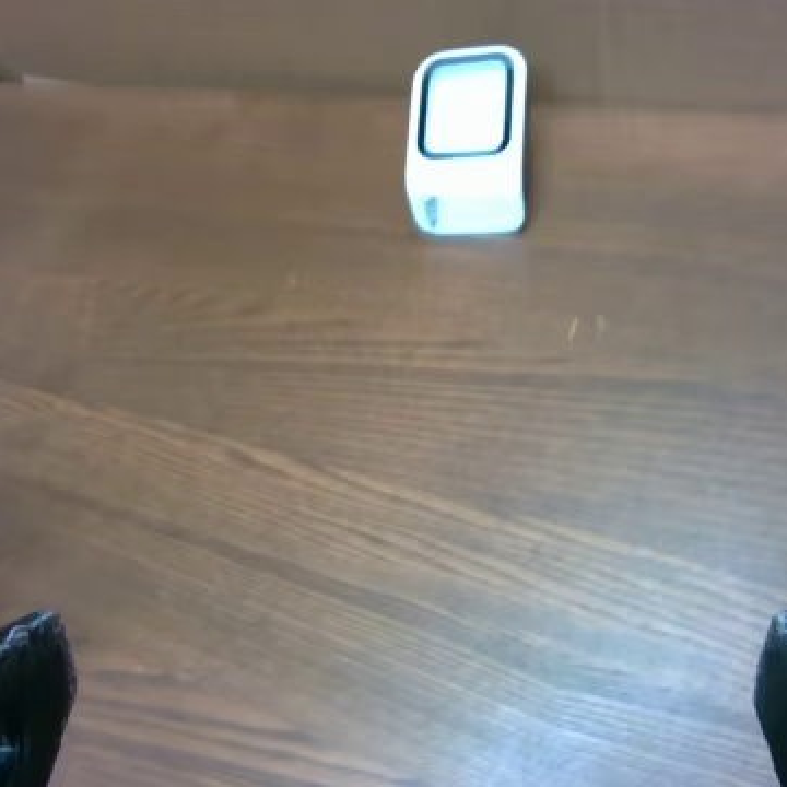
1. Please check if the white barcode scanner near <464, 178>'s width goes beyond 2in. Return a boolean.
True
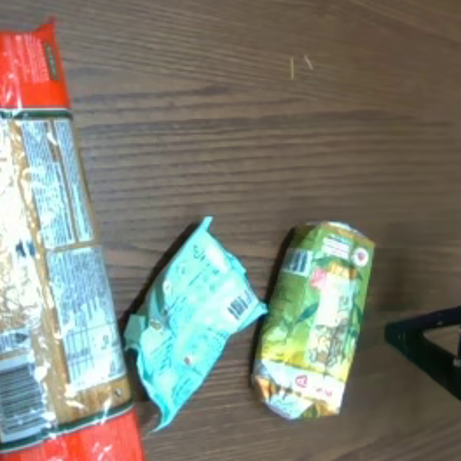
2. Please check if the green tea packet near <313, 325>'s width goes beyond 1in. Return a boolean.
True
